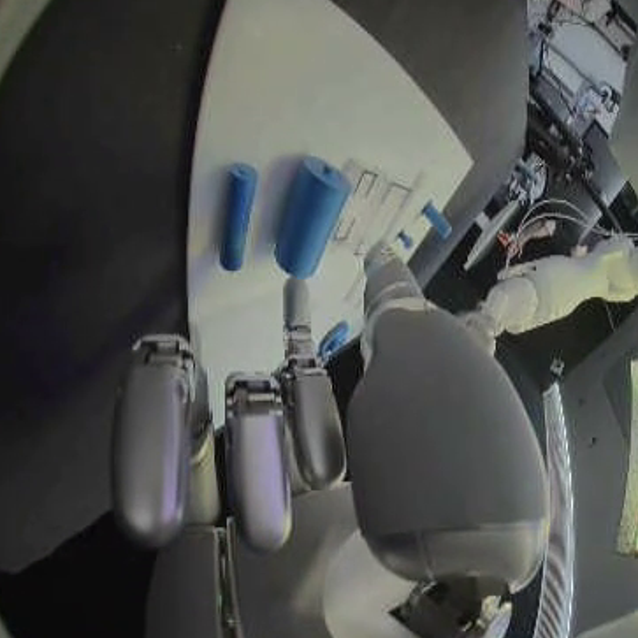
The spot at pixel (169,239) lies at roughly 118 mm from the camera.
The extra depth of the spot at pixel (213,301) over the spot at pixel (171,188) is 67 mm.
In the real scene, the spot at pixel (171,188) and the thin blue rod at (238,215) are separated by 37 mm, point to point.
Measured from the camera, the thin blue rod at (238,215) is 117 mm away.
